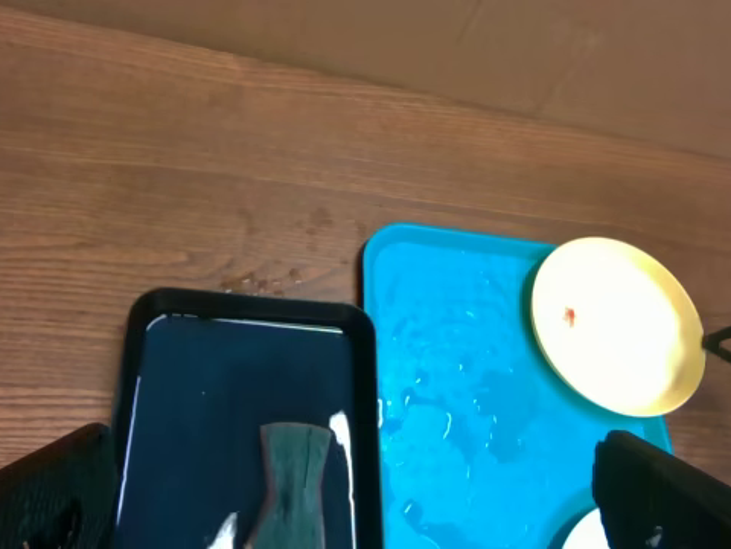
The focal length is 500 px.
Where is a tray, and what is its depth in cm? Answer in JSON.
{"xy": [492, 432], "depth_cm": 43.2}
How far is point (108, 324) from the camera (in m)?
0.383
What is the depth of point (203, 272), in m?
0.424
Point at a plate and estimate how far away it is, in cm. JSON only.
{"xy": [614, 311], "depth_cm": 52.1}
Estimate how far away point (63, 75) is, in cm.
46.9
